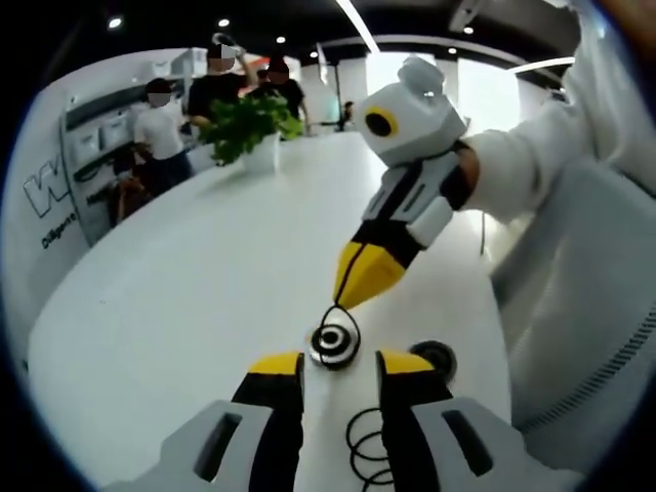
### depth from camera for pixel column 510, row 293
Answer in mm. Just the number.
185

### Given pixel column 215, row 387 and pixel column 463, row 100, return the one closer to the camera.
pixel column 215, row 387

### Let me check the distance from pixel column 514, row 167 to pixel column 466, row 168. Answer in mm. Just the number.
56

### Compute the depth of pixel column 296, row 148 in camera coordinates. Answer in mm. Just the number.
1092

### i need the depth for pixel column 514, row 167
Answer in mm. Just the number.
130

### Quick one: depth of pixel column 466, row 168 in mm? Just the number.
134

